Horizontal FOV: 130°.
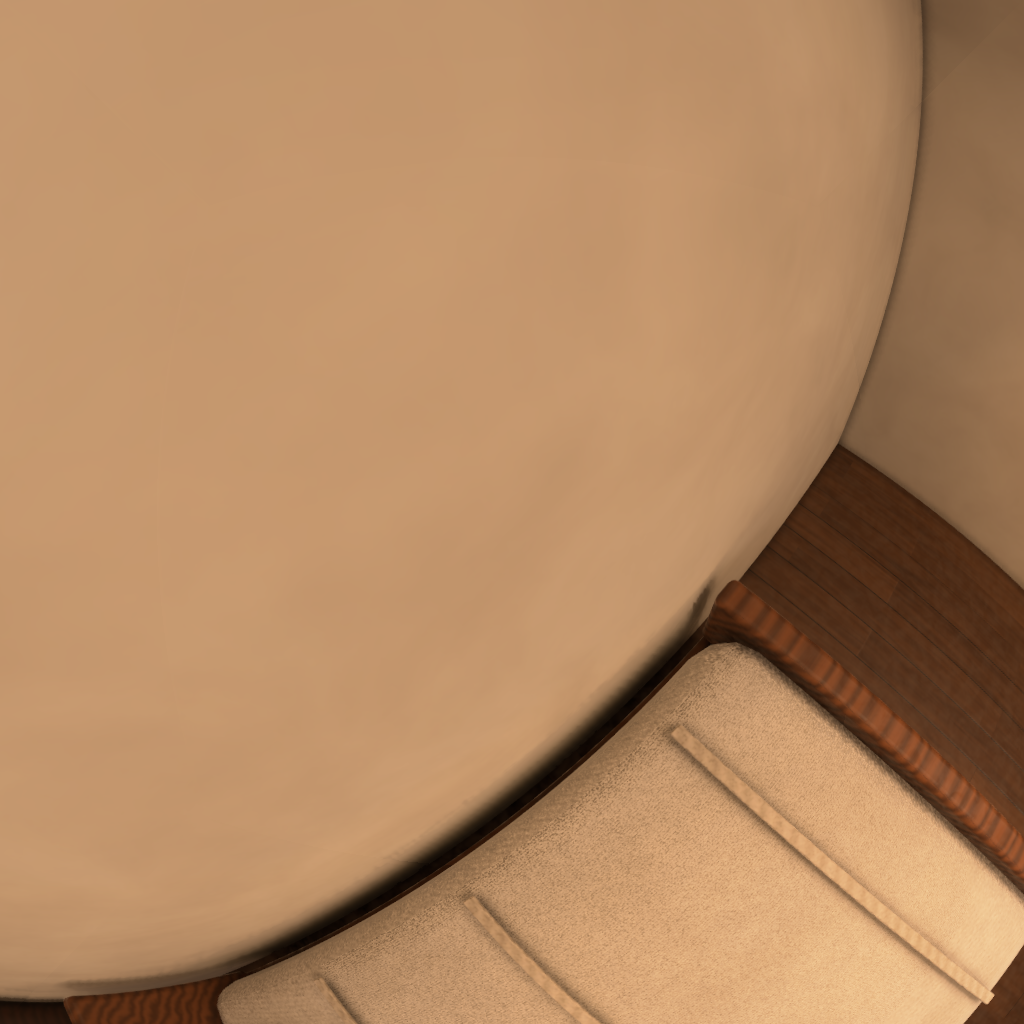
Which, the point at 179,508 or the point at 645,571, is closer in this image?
the point at 179,508

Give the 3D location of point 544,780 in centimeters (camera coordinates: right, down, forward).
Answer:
(10.0, 83.0, 122.6)

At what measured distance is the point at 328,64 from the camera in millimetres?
89

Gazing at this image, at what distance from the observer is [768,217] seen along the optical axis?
302mm

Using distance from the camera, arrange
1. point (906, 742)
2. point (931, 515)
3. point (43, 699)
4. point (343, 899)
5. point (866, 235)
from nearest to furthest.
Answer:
point (43, 699) → point (866, 235) → point (906, 742) → point (343, 899) → point (931, 515)

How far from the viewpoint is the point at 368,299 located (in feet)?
0.524

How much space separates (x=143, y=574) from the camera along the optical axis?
6.00 inches

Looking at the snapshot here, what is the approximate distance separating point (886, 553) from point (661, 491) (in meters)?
1.477

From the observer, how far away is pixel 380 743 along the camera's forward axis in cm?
38.7

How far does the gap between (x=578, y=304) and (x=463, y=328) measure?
76 mm

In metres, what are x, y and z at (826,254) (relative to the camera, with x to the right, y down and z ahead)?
(0.424, -0.347, 0.436)

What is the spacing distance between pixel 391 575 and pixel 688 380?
293 mm

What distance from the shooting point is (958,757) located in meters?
0.803

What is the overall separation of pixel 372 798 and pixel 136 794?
319mm

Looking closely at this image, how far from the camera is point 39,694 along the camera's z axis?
12.7cm

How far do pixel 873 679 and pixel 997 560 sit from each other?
837 mm

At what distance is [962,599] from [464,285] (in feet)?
6.429

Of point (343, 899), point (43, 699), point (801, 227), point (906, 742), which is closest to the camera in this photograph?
point (43, 699)

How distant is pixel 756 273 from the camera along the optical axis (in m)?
0.341

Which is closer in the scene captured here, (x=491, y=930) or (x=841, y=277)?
(x=841, y=277)

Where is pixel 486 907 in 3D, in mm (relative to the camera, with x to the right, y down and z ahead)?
(-52, 806, 672)

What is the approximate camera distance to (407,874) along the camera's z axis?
1.056 meters

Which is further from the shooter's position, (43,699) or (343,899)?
(343,899)
